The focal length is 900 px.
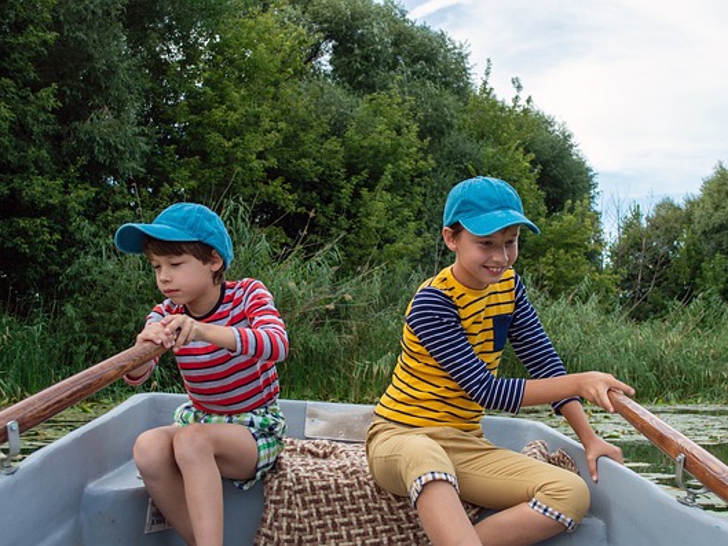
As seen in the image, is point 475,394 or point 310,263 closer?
point 475,394

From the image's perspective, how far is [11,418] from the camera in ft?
4.87

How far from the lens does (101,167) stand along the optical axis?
9.26 metres

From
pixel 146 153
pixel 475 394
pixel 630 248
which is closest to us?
pixel 475 394

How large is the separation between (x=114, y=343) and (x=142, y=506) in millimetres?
4695

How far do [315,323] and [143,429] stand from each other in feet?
13.5

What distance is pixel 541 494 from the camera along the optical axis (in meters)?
1.82

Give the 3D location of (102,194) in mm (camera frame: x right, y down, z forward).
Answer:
(-2626, -788, 9095)

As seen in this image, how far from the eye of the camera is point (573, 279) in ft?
56.2

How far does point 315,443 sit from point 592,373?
2.68 ft

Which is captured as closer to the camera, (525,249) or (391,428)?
(391,428)

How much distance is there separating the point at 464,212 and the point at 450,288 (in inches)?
7.3

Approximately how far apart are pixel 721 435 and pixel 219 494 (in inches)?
157

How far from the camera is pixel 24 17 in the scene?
26.8ft

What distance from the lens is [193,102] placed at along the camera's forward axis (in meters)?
12.1

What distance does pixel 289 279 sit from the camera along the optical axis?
6.47 metres

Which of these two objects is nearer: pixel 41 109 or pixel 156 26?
pixel 41 109

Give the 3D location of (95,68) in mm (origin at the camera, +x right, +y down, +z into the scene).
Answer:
(-2704, -2068, 9129)

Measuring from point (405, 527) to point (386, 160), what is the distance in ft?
41.0

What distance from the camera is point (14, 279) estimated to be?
819 cm

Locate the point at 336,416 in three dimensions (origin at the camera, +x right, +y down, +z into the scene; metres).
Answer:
(-0.08, 0.40, 2.53)

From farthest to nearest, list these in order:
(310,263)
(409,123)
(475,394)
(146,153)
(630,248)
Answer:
(630,248)
(409,123)
(146,153)
(310,263)
(475,394)

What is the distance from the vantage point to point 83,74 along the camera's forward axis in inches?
361
